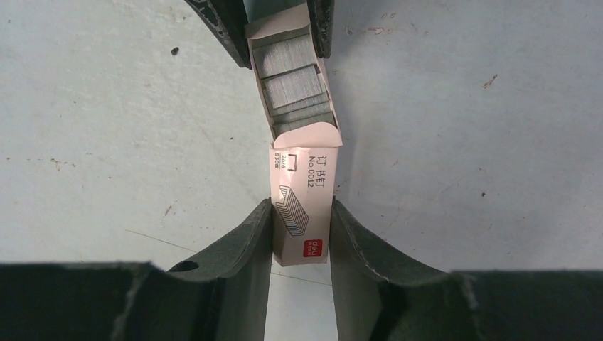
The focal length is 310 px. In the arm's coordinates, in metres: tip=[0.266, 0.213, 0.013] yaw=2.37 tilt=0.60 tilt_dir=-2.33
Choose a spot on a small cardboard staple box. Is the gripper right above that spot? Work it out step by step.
Small cardboard staple box: pixel (304, 147)
Spot straight below the gripper: (300, 205)
Error right in the image ≈ 0.002 m
Error up in the image ≈ 0.033 m
Image right, in the arm's axes = (cos(yaw), sin(yaw)) = (cos(2.37), sin(2.37)) = (-0.717, 0.697)
Image up, in the arm's axes = (-sin(yaw), cos(yaw)) = (-0.697, -0.717)
Move = error right · image right + error up · image up = 0.002 · (-0.717, 0.697) + 0.033 · (-0.697, -0.717) = (-0.024, -0.022) m
Target = tip + move = (0.266, 0.213) + (-0.024, -0.022) = (0.242, 0.191) m
Length of the move = √((-0.024)² + (-0.022)²) = 0.033 m
Lined up (within 0.02 m)? 0.033 ≥ 0.02, so no
